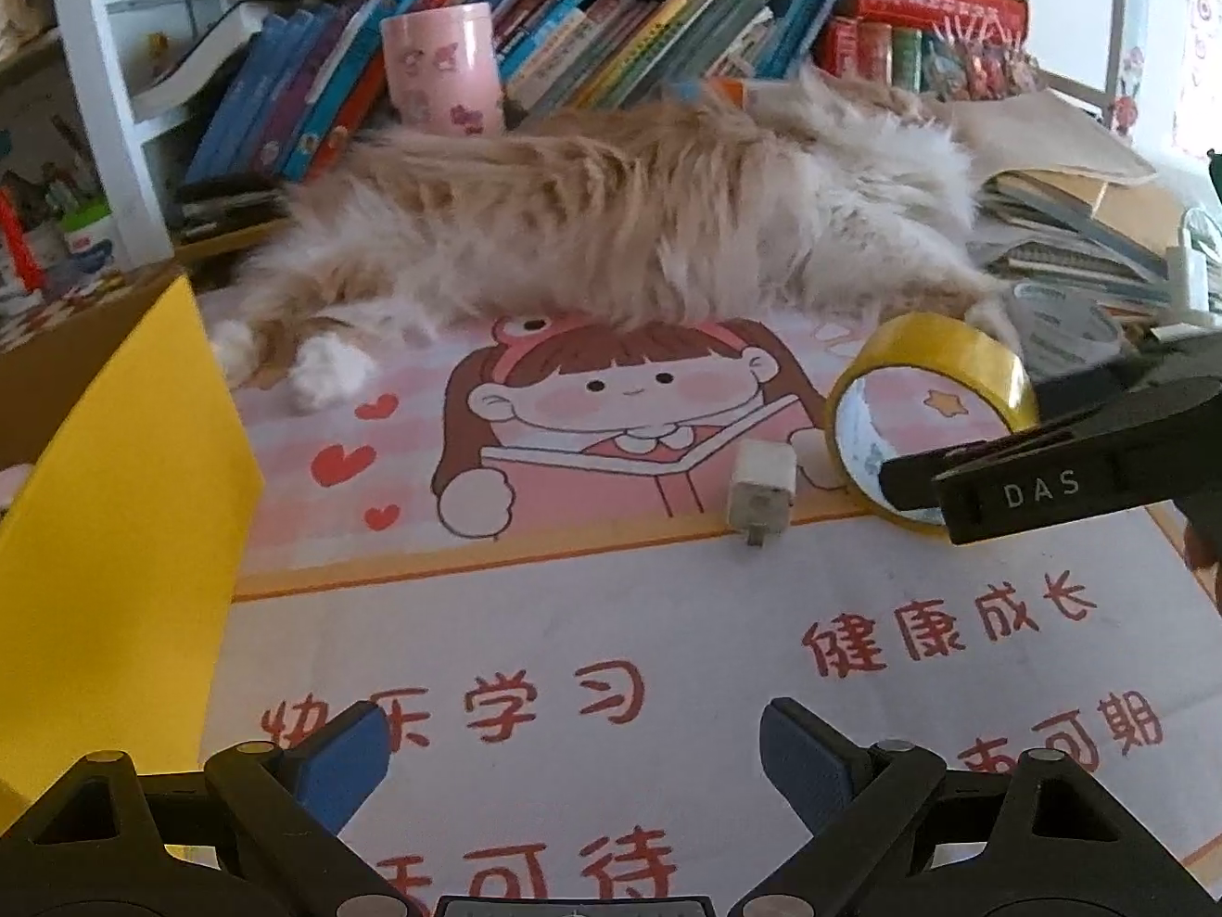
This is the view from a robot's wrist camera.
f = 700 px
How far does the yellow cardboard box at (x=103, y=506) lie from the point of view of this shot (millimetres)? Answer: 179 millimetres
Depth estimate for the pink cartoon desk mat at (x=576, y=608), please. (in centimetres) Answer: 25.5 centimetres
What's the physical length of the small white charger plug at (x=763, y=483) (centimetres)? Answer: 4.3 centimetres
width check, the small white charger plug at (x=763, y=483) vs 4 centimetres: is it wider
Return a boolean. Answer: false
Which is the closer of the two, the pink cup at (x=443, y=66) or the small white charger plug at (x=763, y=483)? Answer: the small white charger plug
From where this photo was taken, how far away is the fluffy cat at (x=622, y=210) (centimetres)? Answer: 36.0 centimetres
